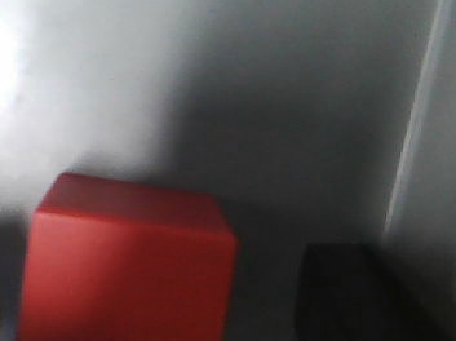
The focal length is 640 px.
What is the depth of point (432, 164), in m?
0.14
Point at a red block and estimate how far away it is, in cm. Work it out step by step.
Position in the image: (129, 264)
Edges: (23, 287), (224, 318)
Apparent span = sqrt((224 - 23)^2 + (318 - 287)^2) = 203 px
Actual span ≈ 3.6 cm
Distance from the camera = focal length * actual span / apparent span = 640 * 3.6 / 203 = 11.3 cm
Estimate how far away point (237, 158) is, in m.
0.14
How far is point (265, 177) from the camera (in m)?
0.14
